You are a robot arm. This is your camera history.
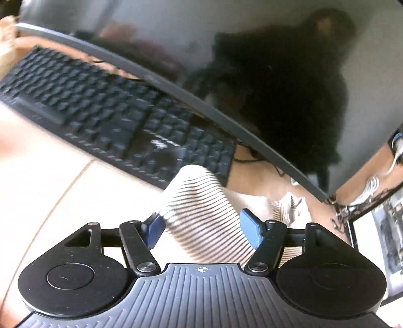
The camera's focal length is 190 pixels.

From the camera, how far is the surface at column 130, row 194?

8.5 inches.

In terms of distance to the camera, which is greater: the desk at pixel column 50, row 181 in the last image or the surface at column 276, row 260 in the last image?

The desk at pixel column 50, row 181 in the last image.

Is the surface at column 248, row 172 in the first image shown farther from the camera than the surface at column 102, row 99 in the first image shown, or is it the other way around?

The surface at column 248, row 172 in the first image shown.

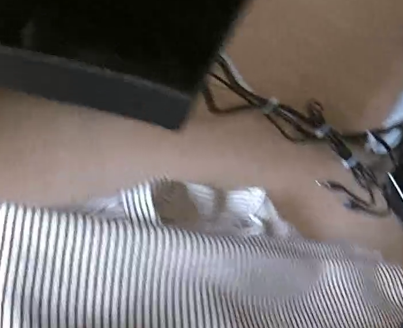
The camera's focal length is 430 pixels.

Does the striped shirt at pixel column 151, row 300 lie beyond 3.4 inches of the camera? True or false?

True.

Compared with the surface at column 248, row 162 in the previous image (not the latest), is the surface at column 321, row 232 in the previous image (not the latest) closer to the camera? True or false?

True.

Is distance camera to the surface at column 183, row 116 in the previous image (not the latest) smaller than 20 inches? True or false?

True.

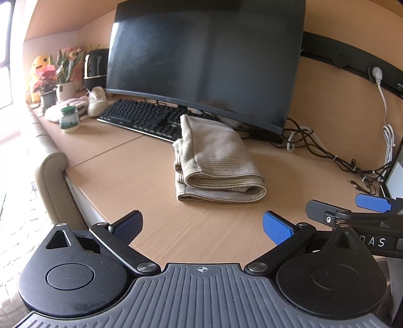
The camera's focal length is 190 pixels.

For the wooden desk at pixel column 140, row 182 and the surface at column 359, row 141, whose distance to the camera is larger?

The surface at column 359, row 141.

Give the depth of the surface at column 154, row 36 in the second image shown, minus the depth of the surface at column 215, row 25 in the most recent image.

-9.2 inches.

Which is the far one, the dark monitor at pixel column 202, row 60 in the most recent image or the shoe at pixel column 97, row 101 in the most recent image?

The shoe.

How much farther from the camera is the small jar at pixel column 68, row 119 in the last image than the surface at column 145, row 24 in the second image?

16.6 inches.

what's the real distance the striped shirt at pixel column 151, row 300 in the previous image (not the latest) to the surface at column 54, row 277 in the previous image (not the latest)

1.9 inches.

